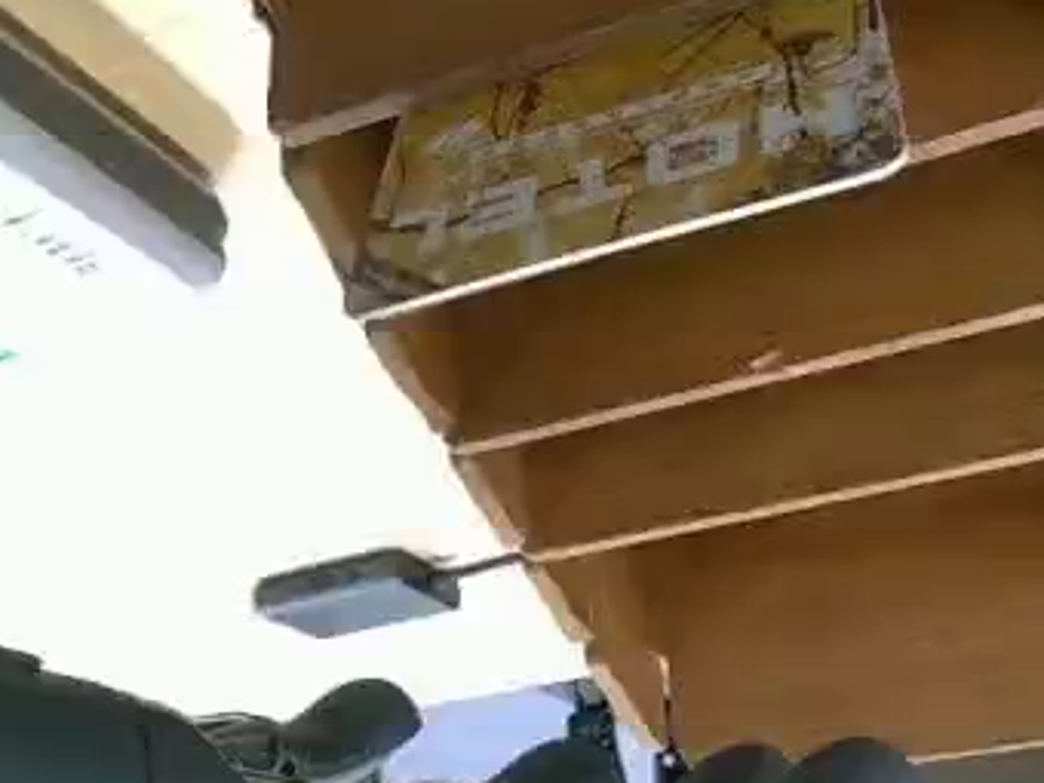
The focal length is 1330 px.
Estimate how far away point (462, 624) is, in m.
0.611
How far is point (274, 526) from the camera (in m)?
0.489
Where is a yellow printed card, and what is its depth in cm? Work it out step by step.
Pixel: (631, 139)
Endpoints: (374, 203), (891, 57)
Size in the image = √((891 - 374)² + (203 - 57)²) = 537 px
True size ≈ 5.4 cm
Depth = focal length · true size / size in the image = 1330 · 5.4 / 537 = 13.4 cm
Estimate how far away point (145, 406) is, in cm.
39.4
